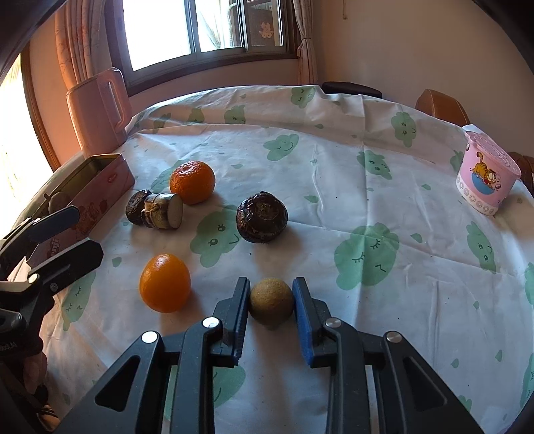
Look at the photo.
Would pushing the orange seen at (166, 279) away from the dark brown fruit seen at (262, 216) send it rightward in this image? no
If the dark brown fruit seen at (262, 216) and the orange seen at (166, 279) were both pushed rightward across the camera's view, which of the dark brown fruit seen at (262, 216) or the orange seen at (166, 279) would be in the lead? the dark brown fruit
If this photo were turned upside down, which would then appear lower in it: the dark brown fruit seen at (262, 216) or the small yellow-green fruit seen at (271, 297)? the dark brown fruit
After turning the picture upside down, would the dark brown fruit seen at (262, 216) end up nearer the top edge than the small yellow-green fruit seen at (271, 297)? no
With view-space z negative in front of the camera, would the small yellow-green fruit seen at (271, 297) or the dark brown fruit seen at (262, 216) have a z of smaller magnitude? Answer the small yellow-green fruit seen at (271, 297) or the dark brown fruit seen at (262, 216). the small yellow-green fruit
